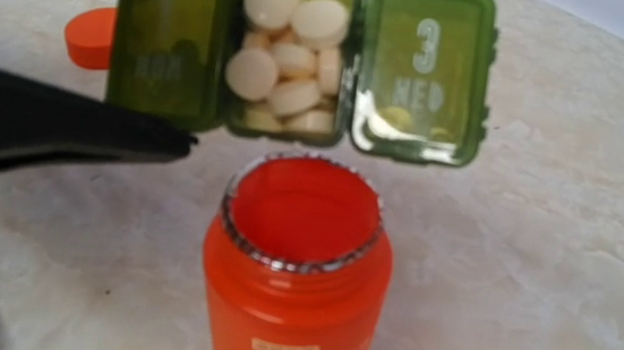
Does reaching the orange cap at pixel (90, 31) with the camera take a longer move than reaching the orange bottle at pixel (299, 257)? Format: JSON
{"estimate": "yes"}

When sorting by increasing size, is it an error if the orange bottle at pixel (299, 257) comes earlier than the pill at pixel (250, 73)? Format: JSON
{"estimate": "yes"}

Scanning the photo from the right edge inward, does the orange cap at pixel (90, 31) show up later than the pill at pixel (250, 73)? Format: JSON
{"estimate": "yes"}

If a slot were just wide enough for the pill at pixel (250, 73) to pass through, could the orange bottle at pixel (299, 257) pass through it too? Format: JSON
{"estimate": "no"}

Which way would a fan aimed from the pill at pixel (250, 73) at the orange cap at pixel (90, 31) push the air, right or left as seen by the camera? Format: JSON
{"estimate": "left"}

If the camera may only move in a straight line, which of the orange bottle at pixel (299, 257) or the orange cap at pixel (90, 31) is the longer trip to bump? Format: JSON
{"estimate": "the orange cap"}

